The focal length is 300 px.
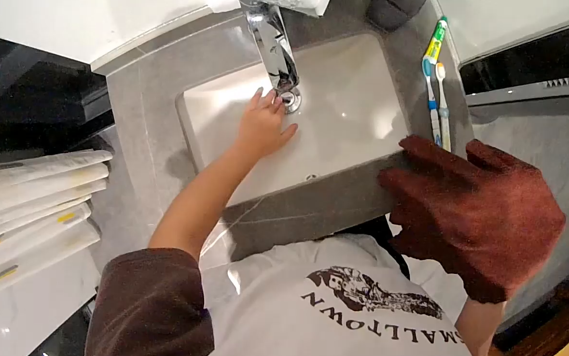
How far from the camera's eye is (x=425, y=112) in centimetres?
43.8

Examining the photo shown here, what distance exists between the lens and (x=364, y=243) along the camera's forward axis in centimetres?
46.3

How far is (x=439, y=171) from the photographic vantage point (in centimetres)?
31.2

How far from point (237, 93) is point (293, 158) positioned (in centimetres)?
16.1

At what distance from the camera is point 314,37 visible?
0.431 meters

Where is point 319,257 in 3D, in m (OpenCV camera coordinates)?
(0.049, 0.115, 0.413)

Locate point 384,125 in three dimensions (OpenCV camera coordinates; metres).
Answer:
(0.179, -0.093, 0.506)

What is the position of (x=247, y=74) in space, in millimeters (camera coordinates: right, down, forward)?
(-71, -192, 529)

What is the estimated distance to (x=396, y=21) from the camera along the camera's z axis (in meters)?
0.414

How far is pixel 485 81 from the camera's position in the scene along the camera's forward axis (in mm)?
409

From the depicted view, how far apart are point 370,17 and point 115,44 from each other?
1.378ft

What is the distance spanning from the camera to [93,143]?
1256mm

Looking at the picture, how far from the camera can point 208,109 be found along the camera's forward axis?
528 mm

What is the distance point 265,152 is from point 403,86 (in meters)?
0.250

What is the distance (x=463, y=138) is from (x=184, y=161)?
0.476 meters

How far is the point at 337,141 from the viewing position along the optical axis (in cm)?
53.6
